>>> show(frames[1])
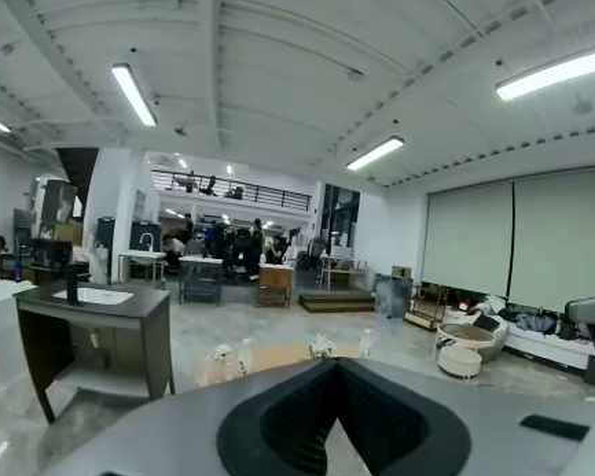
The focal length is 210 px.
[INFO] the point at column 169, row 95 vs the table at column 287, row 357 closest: The table at column 287, row 357
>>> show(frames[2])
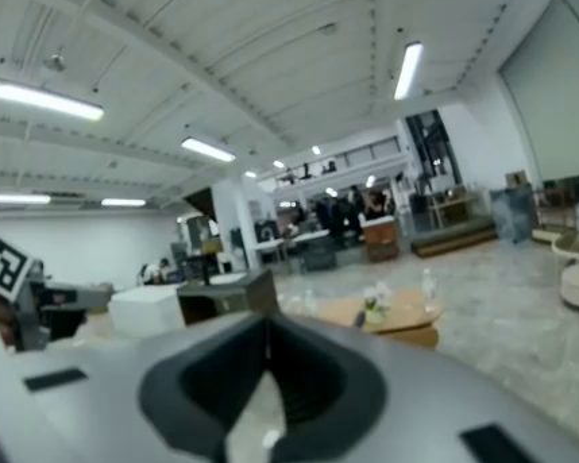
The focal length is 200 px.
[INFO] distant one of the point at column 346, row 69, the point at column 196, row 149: The point at column 196, row 149
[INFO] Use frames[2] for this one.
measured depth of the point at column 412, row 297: 1.22 meters
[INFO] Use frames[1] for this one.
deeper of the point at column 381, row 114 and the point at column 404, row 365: The point at column 381, row 114
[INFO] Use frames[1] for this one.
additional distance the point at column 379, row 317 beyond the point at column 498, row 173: 1.23 meters
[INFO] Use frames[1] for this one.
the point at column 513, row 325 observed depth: 1.72 meters
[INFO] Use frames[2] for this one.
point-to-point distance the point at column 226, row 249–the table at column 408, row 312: 4.85 meters
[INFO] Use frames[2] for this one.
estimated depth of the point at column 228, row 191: 5.37 meters
